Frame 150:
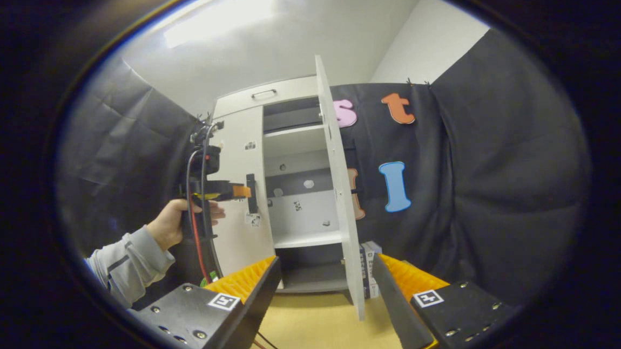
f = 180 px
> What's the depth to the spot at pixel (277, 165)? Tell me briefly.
Roughly 89.3 cm from the viewpoint.
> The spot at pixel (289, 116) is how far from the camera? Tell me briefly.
The camera is 76.8 cm from the spot at pixel (289, 116).
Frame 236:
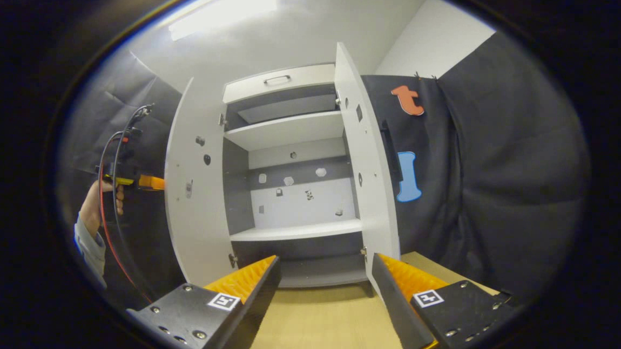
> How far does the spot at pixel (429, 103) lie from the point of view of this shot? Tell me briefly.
Roughly 85.9 cm.
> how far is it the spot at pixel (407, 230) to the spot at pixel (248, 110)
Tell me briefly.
My estimate is 108.9 cm.
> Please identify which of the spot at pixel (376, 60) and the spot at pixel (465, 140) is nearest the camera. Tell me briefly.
The spot at pixel (465, 140).
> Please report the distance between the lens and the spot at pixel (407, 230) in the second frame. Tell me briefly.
The spot at pixel (407, 230) in the second frame sits about 81.2 cm away.
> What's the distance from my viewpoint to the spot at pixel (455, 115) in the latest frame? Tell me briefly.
Approximately 76.3 cm.
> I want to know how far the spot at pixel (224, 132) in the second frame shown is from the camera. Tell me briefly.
Somewhere near 61.8 cm.
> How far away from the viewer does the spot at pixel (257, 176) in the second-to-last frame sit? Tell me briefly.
Maybe 57.4 cm.
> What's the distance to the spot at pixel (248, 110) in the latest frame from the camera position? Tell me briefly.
The spot at pixel (248, 110) in the latest frame sits about 72.8 cm away.
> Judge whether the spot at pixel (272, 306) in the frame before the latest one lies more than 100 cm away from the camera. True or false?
false
